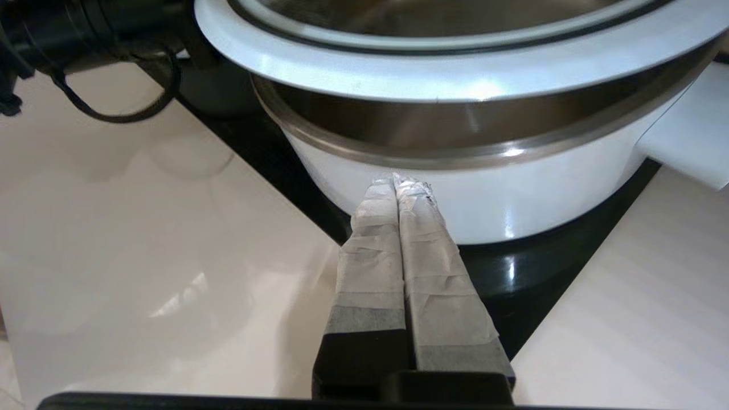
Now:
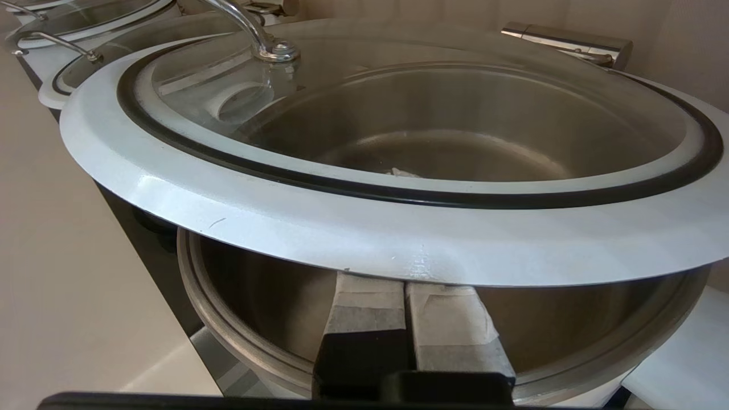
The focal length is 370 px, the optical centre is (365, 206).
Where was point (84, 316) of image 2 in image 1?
[176, 176]
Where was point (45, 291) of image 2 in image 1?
[137, 162]
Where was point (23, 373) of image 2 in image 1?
[145, 217]
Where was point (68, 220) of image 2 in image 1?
[134, 107]
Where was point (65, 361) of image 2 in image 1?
[173, 207]
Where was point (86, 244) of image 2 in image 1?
[157, 124]
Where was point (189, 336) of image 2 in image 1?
[268, 179]
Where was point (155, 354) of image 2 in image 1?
[243, 194]
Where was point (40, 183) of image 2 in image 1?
[96, 80]
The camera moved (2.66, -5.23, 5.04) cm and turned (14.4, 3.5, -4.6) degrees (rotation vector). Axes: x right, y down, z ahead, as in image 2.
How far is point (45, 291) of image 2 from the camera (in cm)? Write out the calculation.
Same point in image 1: (137, 162)
Lens distortion: small
Corrected for the turn = (137, 162) rotated by (-14.4, -3.5, 4.6) degrees = (106, 236)
Shift in x = 106 - 45 = 61 px
Pixels from centre = 106 - 365 = -259 px
Depth = (focal length * move right - pixels from centre * move ahead) / shift = (370 * 2.66 - (-259) * 5.04) / 61 = (984.2 - (-1305.36)) / 61 = 2289.56 / 61 = 37.5 cm
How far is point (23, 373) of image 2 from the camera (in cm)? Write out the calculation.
Same point in image 1: (145, 217)
Lens distortion: small
Corrected for the turn = (145, 217) rotated by (-14.4, -3.5, 4.6) degrees = (101, 295)
Shift in x = 101 - 23 = 78 px
Pixels from centre = 101 - 365 = -264 px
Depth = (focal length * move right - pixels from centre * move ahead) / shift = (370 * 2.66 - (-264) * 5.04) / 78 = (984.2 - (-1330.56)) / 78 = 2314.76 / 78 = 29.7 cm
